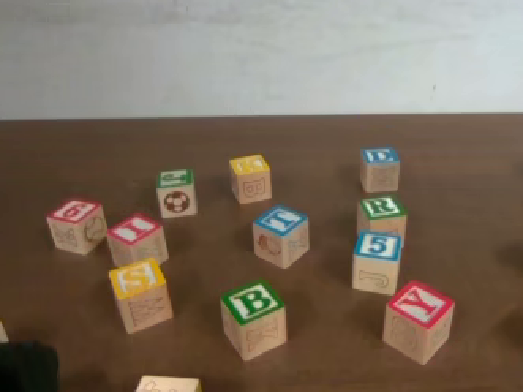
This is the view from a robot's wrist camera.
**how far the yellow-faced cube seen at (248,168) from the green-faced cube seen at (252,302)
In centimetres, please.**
~16.6 centimetres

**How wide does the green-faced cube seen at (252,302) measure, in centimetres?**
That'd be about 4.0 centimetres.

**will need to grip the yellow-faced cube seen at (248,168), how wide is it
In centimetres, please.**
Looks like 3.4 centimetres.

